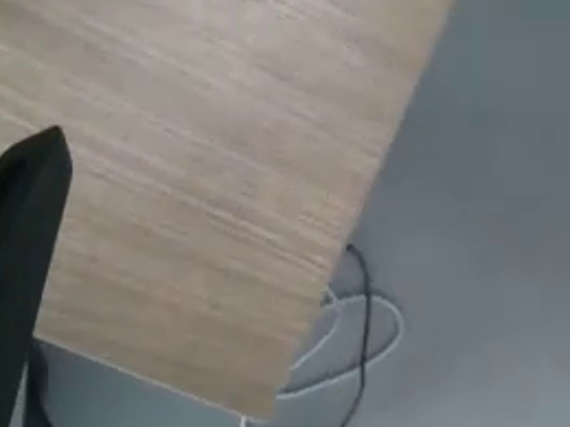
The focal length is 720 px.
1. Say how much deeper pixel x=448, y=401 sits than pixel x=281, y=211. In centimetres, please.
77 cm
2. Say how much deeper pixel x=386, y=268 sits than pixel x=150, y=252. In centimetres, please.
76 cm
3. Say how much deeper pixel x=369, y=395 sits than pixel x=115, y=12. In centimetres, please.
76 cm
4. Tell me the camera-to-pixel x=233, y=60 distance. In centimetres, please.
28 cm
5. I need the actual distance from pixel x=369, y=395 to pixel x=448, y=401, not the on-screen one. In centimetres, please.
12 cm
